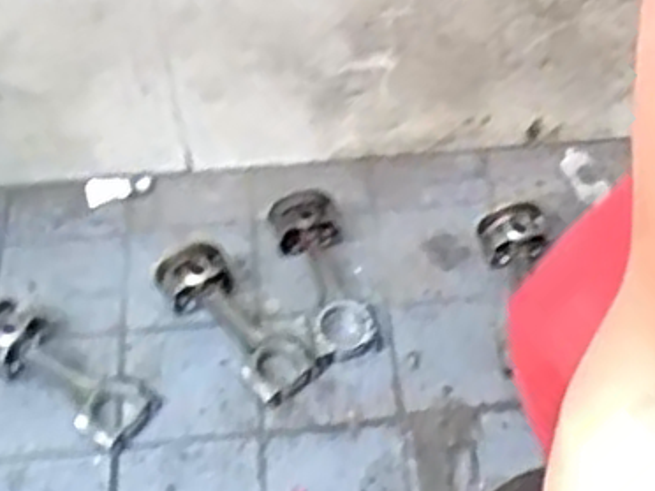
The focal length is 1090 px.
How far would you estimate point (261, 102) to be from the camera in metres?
1.362

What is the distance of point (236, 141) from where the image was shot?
1395mm

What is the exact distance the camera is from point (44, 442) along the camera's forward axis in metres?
1.212

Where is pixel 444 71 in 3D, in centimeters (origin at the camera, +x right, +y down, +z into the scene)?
(14.5, -21.6, 135.5)

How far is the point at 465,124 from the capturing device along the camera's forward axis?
1.421m

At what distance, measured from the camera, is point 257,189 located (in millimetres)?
1419

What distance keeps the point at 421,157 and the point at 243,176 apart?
234 millimetres

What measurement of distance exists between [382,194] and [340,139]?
0.299ft

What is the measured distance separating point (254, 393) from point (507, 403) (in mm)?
283

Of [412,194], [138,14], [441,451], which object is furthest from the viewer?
[412,194]

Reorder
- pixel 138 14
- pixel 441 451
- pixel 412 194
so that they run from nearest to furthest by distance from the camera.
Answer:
1. pixel 441 451
2. pixel 138 14
3. pixel 412 194

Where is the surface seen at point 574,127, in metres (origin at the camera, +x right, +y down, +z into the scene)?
(0.327, -0.157, 1.430)

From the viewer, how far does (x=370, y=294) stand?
4.282 ft

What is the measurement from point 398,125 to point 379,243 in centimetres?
16.3

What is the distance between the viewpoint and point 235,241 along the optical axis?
1.361 m

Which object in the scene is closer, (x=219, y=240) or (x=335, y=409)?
(x=335, y=409)

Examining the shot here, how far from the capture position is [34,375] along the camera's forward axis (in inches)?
49.21

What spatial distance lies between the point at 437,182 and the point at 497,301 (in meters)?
0.201

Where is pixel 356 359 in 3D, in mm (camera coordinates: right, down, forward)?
(33, 131, 1247)

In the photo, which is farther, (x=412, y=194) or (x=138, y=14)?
(x=412, y=194)

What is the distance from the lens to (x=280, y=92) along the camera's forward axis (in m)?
1.362

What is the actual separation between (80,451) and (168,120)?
43.1 cm

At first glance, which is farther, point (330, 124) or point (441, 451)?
point (330, 124)
